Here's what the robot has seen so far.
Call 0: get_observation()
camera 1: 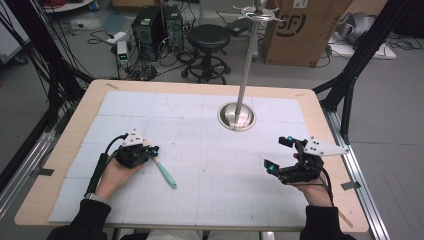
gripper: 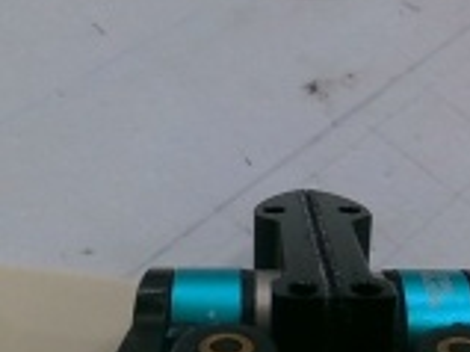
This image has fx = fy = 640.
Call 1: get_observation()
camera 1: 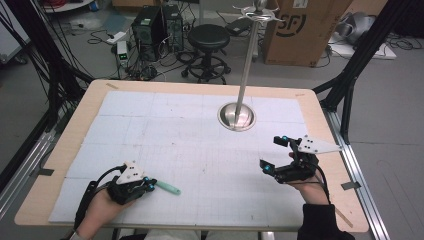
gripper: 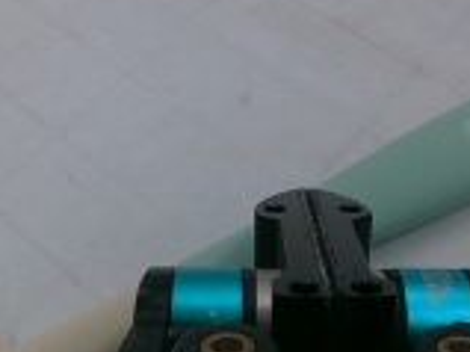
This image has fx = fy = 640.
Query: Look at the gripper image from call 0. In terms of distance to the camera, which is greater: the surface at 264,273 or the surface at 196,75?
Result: the surface at 196,75
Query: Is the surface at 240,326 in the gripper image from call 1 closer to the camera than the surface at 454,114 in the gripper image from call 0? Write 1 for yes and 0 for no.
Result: 1
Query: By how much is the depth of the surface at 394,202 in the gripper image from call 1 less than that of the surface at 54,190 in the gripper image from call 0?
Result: 1.2 in
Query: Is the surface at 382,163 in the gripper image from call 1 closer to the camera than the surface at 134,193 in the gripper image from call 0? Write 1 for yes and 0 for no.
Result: 1
